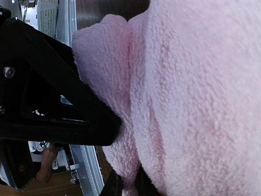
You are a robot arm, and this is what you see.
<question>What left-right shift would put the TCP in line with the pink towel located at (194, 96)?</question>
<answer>About 22 mm right, I think.</answer>
